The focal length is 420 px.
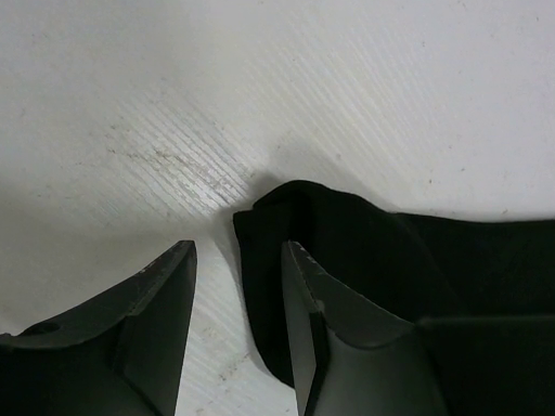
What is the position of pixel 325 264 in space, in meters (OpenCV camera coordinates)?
(0.021, 0.025, 0.190)

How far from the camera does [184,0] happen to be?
0.491ft

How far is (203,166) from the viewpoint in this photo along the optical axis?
16.2 cm

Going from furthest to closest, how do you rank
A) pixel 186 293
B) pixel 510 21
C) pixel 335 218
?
pixel 510 21 → pixel 335 218 → pixel 186 293

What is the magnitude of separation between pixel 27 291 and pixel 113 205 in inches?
1.55

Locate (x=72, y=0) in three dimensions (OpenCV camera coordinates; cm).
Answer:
(-6.6, -6.7, 13.0)

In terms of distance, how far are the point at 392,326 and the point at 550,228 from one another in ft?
0.940

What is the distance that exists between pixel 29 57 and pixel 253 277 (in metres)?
0.113

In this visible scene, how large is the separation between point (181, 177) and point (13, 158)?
0.056 metres

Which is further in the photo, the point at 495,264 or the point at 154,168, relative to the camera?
the point at 495,264

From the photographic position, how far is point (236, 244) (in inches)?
6.85

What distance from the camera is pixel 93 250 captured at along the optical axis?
143 mm

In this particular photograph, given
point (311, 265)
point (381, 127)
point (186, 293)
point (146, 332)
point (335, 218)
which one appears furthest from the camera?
point (381, 127)

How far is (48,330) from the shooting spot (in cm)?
7.0

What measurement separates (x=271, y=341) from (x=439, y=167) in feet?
0.436

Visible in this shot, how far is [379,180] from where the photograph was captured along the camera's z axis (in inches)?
8.42

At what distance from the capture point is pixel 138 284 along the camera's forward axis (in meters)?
0.100

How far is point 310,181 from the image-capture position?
7.38 inches

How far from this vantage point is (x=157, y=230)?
0.155 m

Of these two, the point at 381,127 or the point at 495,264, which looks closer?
the point at 381,127

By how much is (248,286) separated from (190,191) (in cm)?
4.7

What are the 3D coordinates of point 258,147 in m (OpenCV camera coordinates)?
(-0.008, -0.025, 0.174)
